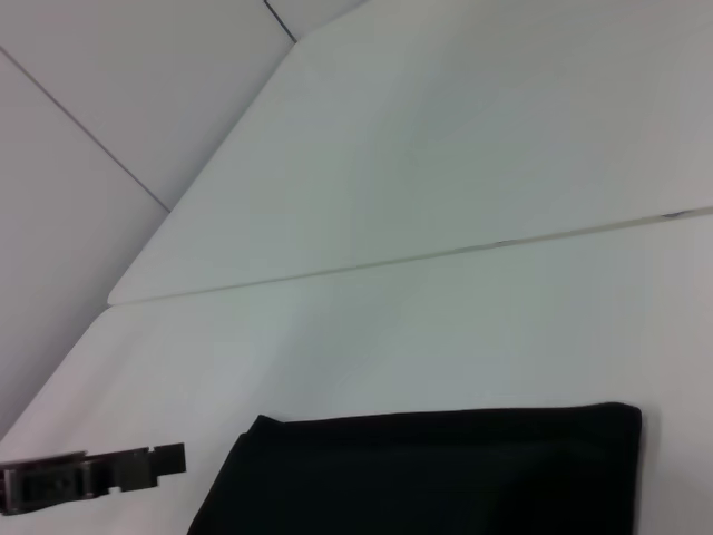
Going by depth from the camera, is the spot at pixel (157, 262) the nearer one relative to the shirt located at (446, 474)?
No.
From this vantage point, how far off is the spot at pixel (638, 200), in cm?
About 40.2 cm from the camera.
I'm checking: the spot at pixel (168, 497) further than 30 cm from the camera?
Yes.
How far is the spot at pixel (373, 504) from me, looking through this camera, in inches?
About 14.0 in from the camera.
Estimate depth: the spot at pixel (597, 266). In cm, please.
It's about 38.4 cm away.
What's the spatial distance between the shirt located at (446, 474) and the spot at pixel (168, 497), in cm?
About 23.3 cm apart.
